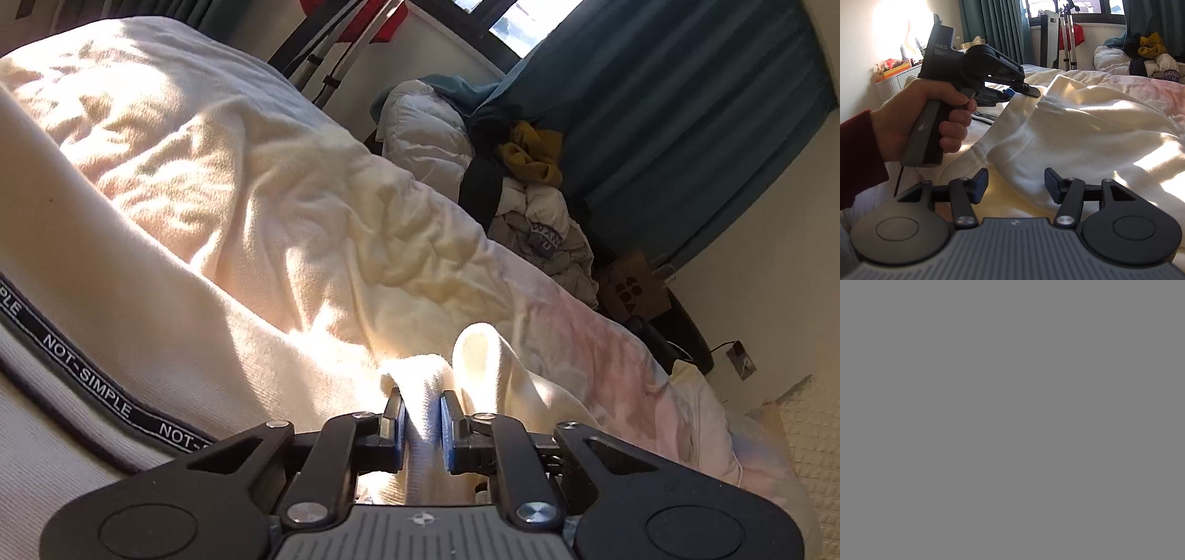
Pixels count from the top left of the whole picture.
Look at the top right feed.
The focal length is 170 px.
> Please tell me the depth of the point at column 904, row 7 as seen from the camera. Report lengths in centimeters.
102.9 centimeters.
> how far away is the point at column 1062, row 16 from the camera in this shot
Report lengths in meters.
1.033 meters.
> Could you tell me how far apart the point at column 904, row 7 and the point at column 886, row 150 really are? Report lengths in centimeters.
184.4 centimeters.
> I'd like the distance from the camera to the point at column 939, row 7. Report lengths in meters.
1.366 meters.
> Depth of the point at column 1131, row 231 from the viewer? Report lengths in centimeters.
4.3 centimeters.
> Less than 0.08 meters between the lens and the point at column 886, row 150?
No.
